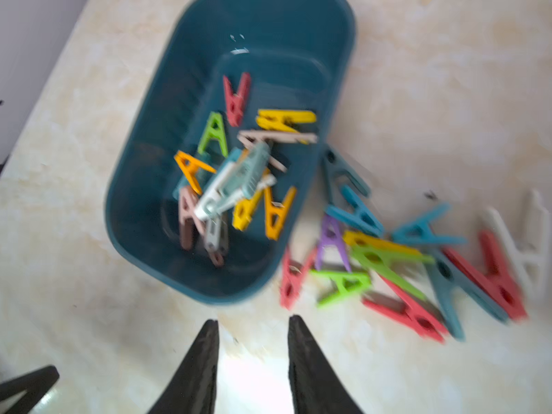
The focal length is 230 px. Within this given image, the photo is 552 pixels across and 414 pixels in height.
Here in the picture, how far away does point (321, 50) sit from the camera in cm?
22.5

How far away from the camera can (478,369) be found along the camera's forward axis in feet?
0.598

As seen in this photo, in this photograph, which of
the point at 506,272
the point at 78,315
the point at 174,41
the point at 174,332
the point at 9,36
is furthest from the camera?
the point at 9,36

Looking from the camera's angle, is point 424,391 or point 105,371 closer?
point 424,391

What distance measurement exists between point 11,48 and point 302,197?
1.620 ft

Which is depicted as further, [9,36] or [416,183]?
[9,36]

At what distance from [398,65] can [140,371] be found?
1.244 ft

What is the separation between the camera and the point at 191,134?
0.250 metres

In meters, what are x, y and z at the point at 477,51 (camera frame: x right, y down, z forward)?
(0.177, -0.129, 0.221)

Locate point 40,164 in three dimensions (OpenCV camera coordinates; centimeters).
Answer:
(-34.3, -5.7, 30.5)

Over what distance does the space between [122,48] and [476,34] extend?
1.363 feet

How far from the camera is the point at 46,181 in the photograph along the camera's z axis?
0.297 meters

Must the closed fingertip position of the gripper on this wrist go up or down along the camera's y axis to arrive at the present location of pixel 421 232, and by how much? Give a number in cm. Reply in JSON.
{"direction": "up", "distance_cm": 3.0}

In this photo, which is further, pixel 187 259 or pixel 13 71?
pixel 13 71

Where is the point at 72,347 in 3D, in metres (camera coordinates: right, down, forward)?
(-0.233, 0.149, 0.246)

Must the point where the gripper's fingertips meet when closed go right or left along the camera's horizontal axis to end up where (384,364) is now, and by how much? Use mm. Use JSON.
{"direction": "right", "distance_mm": 92}

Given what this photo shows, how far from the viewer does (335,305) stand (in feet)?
0.675

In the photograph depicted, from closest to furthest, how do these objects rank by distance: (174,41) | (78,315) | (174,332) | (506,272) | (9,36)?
(506,272), (174,41), (174,332), (78,315), (9,36)

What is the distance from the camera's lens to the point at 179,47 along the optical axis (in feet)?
0.685

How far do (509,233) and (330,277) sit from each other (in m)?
0.137

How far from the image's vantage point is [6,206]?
306 millimetres

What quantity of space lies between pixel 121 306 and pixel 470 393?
0.314 meters

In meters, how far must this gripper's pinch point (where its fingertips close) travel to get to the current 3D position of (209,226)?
0.122

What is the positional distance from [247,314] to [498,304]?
0.187 metres

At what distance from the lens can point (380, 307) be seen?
0.628ft

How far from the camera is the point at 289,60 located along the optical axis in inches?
9.68

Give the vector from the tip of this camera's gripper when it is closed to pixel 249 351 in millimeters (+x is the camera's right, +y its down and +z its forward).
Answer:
(-16, 73, 115)
